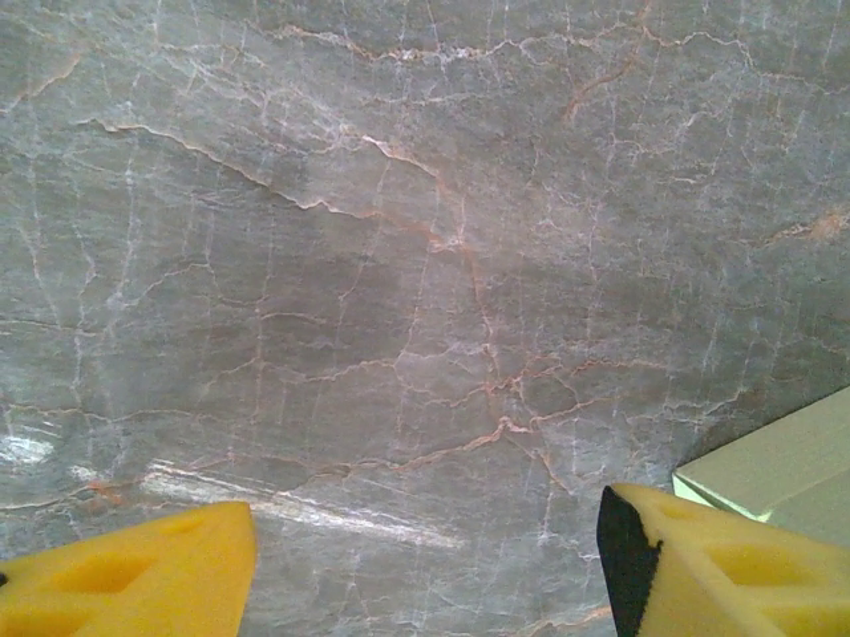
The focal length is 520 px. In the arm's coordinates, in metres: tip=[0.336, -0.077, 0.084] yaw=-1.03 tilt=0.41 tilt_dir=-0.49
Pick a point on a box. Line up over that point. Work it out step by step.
Box: at (784, 477)
Spot straight below the gripper: (345, 380)
Gap right in the image ≈ 0.152 m
Gap up in the image ≈ -0.048 m
Image right, in the arm's axes = (cos(yaw), sin(yaw)) = (cos(-1.03), sin(-1.03)) = (0.515, -0.857)
Image up, in the arm's axes = (-sin(yaw), cos(yaw)) = (0.857, 0.515)
Move = gap right · image right + gap up · image up = 0.152 · (0.515, -0.857) + (-0.048) · (0.857, 0.515) = (0.037, -0.155) m
Goal = tip + move = (0.336, -0.077) + (0.037, -0.155) = (0.373, -0.232) m
Distance to move = √(0.037² + (-0.155)²) = 0.159 m
Lined up before the move (within 0.02 m)? 0.159 ≥ 0.02, so no
